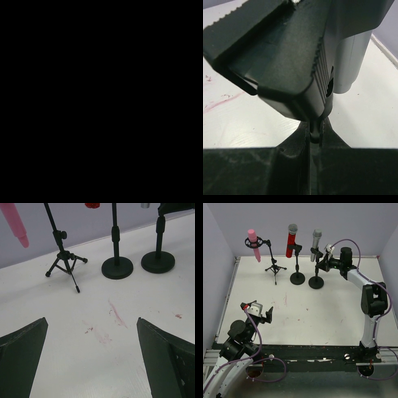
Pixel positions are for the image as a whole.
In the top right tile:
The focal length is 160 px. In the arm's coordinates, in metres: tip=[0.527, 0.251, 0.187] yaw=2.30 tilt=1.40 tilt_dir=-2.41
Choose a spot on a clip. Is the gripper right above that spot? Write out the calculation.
Clip: pixel (274, 60)
Spot straight below the gripper: (317, 119)
Gap right in the picture ≈ -0.010 m
Gap up in the picture ≈ -0.016 m (as if seen from straight overhead; perspective puts the point's pixel above the landing spot)
Picture right, in the arm's axes = (cos(yaw), sin(yaw)) = (cos(2.30), sin(2.30)) = (-0.666, 0.746)
Picture up, in the arm's axes = (-sin(yaw), cos(yaw)) = (-0.746, -0.666)
Move = gap right × picture right + gap up × picture up = -0.010 × (-0.666, 0.746) + (-0.016) × (-0.746, -0.666) = (0.019, 0.003) m
Goal = tip + move = (0.527, 0.251) + (0.019, 0.003) = (0.546, 0.254) m
Distance to move = √(0.019² + 0.003²) = 0.019 m
Lined up (within 0.02 m)? 0.019 < 0.02, so yes
